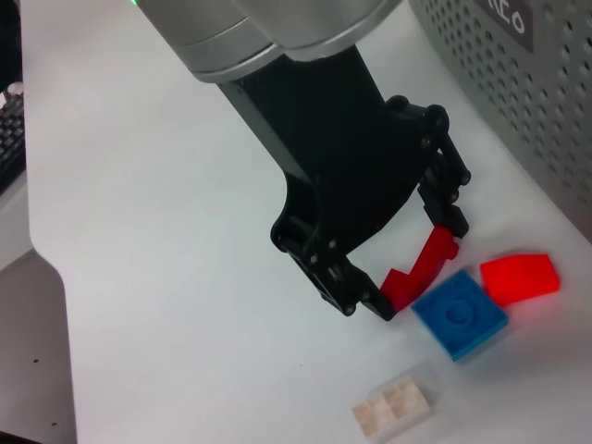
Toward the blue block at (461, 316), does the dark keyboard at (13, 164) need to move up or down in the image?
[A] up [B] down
[B] down
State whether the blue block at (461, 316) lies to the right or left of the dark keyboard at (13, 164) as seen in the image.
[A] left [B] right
[B] right
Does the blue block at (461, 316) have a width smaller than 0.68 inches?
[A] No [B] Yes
[A] No
